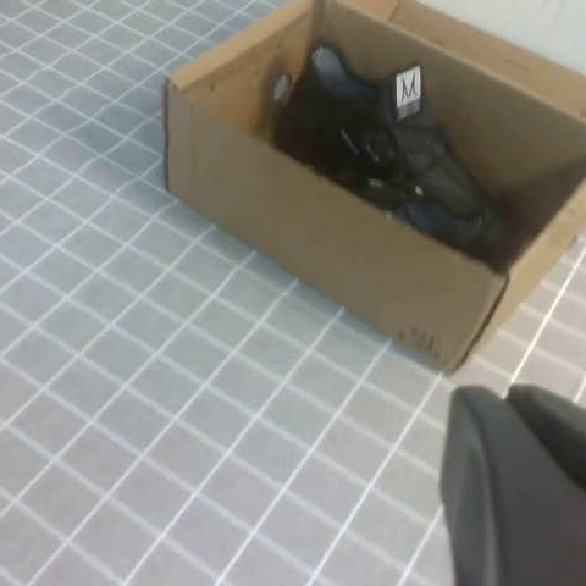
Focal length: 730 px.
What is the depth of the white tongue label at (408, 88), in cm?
61.6
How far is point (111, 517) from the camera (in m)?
0.502
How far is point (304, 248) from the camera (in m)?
0.611
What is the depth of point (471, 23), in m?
0.830
